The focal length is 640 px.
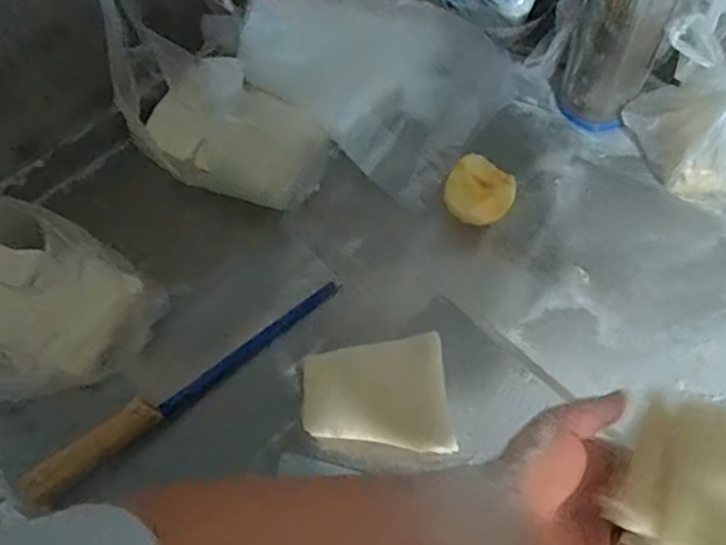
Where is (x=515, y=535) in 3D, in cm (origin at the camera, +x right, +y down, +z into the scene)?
(8.4, 14.4, 35.0)

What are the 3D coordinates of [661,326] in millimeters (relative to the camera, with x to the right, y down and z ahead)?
(279, 50, 582)

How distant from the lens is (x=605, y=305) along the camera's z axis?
60.0 centimetres

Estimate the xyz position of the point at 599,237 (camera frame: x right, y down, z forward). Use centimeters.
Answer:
(24.3, -3.6, 64.1)

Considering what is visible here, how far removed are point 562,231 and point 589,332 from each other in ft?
0.374

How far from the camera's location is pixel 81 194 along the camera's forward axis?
0.748m

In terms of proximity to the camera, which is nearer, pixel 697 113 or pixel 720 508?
pixel 720 508

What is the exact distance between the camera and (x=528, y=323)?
0.603 m

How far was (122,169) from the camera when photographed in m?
0.749

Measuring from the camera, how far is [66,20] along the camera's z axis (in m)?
1.099

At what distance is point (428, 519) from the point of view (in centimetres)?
35.3

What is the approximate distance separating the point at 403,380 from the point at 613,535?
0.197m

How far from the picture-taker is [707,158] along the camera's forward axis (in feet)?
1.975

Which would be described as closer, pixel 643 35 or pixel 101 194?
pixel 643 35

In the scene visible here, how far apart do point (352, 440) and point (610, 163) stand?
40.8cm

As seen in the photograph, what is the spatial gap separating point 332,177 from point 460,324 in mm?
222

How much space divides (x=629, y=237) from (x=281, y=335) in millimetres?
365

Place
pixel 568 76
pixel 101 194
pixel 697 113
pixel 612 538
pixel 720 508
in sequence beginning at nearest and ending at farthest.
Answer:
1. pixel 720 508
2. pixel 612 538
3. pixel 697 113
4. pixel 568 76
5. pixel 101 194

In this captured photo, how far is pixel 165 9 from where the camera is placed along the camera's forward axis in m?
1.175

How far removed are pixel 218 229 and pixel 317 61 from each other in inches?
8.22

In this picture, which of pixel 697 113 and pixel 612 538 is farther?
pixel 697 113

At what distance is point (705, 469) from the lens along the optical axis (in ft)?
1.111

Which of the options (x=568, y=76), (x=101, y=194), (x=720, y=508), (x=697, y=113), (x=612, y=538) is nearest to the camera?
(x=720, y=508)
